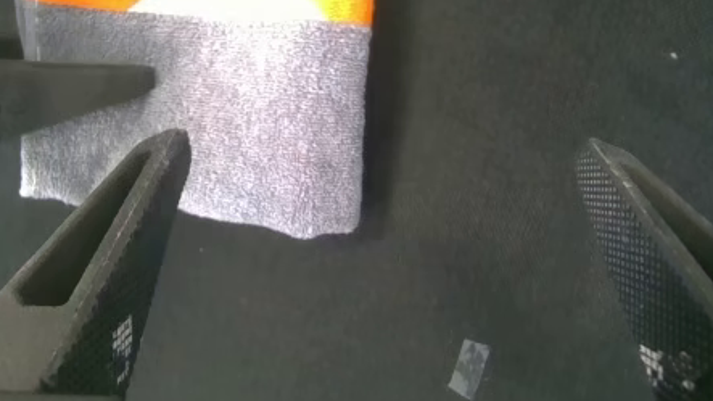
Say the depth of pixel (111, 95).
22.2 cm

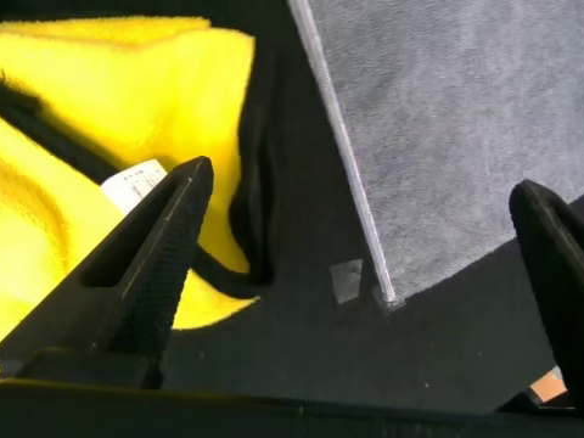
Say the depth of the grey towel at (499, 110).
23.2 cm

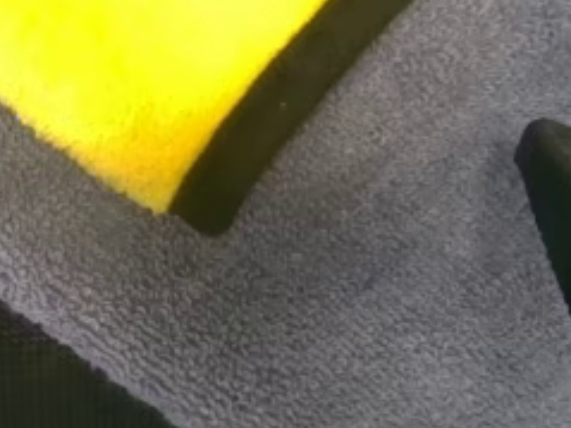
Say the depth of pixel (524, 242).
15.4 cm

